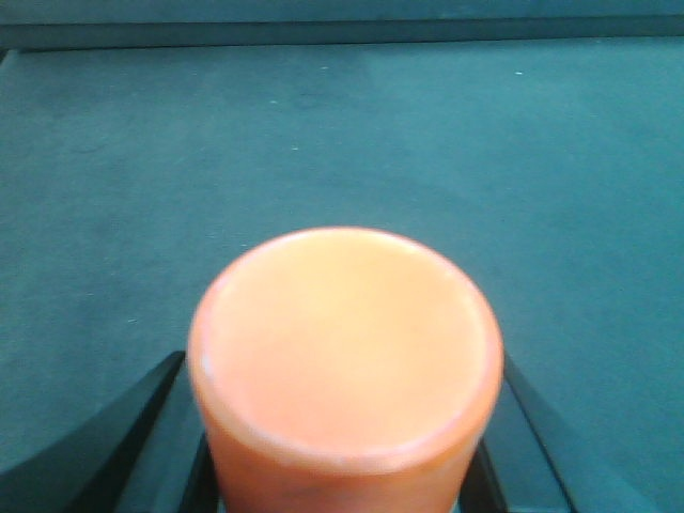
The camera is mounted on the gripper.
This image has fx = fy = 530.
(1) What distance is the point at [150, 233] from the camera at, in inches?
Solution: Approximately 22.0 inches.
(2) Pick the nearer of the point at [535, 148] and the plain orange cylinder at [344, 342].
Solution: The plain orange cylinder at [344, 342] sits closer.
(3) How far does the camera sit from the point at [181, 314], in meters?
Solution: Roughly 0.484 meters from the viewpoint.
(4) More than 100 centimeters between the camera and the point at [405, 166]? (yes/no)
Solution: no
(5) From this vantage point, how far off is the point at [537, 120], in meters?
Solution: It's roughly 0.738 meters from the lens.
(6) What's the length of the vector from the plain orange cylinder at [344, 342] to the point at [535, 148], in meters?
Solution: My estimate is 0.678 meters.
